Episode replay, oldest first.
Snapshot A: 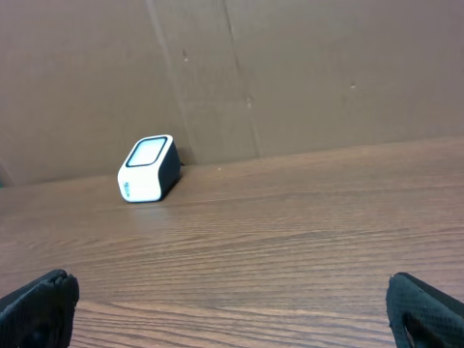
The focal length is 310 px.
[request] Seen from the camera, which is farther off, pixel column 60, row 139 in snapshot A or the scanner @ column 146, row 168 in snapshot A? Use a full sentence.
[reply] Comparing how far pixel column 60, row 139 in snapshot A and the scanner @ column 146, row 168 in snapshot A are from the camera, the farther is pixel column 60, row 139 in snapshot A.
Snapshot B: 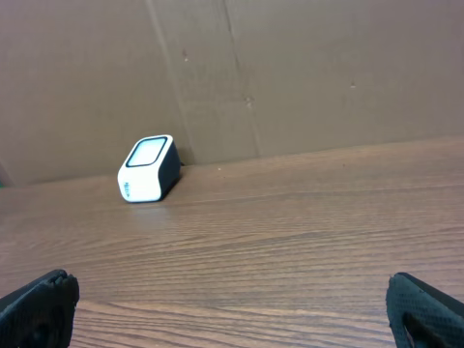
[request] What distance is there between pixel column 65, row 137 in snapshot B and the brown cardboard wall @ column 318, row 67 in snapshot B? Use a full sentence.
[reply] Going straight from pixel column 65, row 137 in snapshot B to the brown cardboard wall @ column 318, row 67 in snapshot B covers 627 millimetres.
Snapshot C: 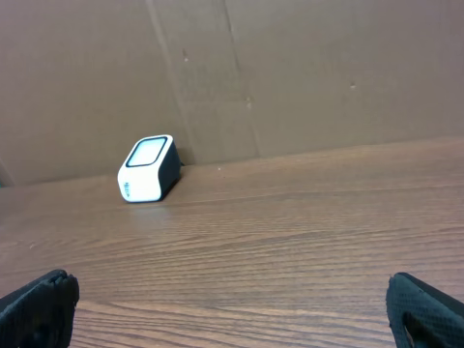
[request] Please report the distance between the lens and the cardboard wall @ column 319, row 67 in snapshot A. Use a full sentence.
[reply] Seen from the camera, the cardboard wall @ column 319, row 67 in snapshot A lies at a depth of 545 millimetres.
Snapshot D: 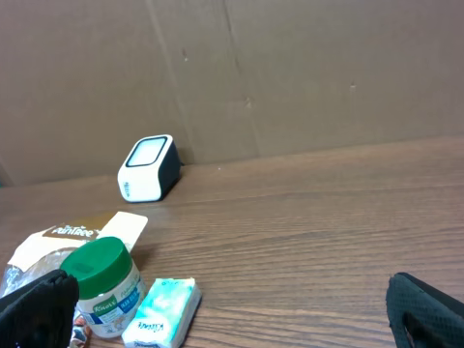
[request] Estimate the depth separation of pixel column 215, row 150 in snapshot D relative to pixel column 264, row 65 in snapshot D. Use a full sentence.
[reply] How much farther pixel column 215, row 150 in snapshot D is than pixel column 264, row 65 in snapshot D from the camera: 113 millimetres.
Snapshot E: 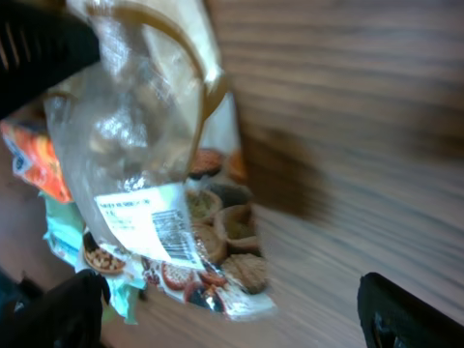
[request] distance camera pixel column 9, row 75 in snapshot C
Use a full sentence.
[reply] The depth of pixel column 9, row 75 in snapshot C is 750 millimetres.
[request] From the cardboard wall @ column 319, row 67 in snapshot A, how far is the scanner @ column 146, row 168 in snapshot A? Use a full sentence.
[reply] Measured point to point, the cardboard wall @ column 319, row 67 in snapshot A and the scanner @ column 146, row 168 in snapshot A are 358 millimetres apart.
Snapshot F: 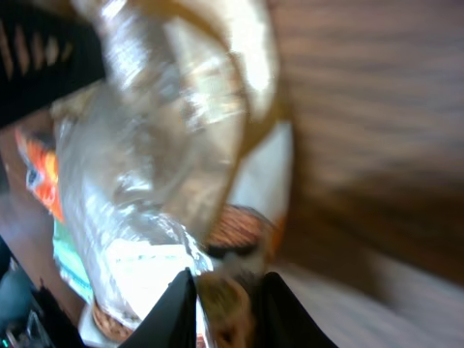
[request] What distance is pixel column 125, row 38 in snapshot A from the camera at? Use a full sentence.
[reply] The scene depth at pixel column 125, row 38 in snapshot A is 618 millimetres.
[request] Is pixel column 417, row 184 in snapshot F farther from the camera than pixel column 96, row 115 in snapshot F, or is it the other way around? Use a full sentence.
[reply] Of the two, pixel column 417, row 184 in snapshot F and pixel column 96, row 115 in snapshot F, the farther is pixel column 96, row 115 in snapshot F.
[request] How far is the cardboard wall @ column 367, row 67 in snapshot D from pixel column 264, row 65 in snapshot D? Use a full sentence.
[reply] A straight line from the cardboard wall @ column 367, row 67 in snapshot D to pixel column 264, row 65 in snapshot D would be 178 millimetres long.
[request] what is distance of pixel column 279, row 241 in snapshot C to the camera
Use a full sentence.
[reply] The distance from the camera to pixel column 279, row 241 in snapshot C comes out to 398 millimetres.
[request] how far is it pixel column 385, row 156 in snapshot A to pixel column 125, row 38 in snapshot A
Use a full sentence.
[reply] The estimated distance from pixel column 125, row 38 in snapshot A to pixel column 385, row 156 in snapshot A is 537 millimetres.
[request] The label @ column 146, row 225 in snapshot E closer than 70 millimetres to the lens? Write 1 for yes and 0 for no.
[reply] 0
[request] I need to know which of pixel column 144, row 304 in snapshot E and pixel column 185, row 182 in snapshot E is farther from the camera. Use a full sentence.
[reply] Between pixel column 144, row 304 in snapshot E and pixel column 185, row 182 in snapshot E, the greater distance from the camera belongs to pixel column 144, row 304 in snapshot E.
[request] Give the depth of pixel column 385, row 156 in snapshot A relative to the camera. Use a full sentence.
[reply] Pixel column 385, row 156 in snapshot A lies at roughly 529 millimetres from the camera.
